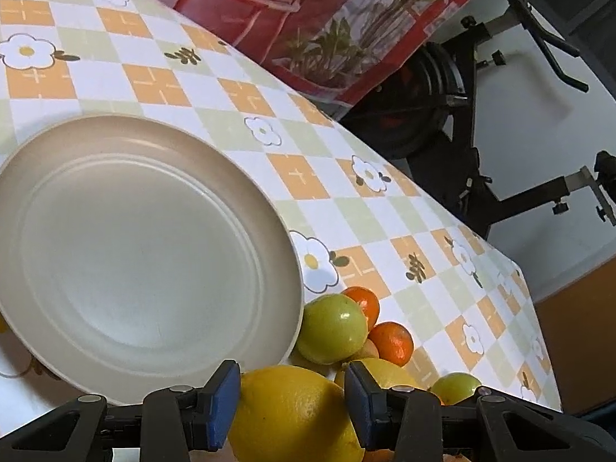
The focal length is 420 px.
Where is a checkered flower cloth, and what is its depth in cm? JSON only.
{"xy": [76, 42], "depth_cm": 29.8}
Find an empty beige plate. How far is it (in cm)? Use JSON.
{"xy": [132, 253], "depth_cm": 23.4}
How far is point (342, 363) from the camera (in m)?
0.28
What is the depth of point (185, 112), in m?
0.34
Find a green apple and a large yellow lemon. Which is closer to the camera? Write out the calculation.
Green apple: at (334, 329), depth ≈ 25.5 cm
Large yellow lemon: at (294, 426), depth ≈ 14.6 cm
Compare the depths: 14.6 < 25.5
Closer: large yellow lemon
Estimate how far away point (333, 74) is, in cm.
118.2
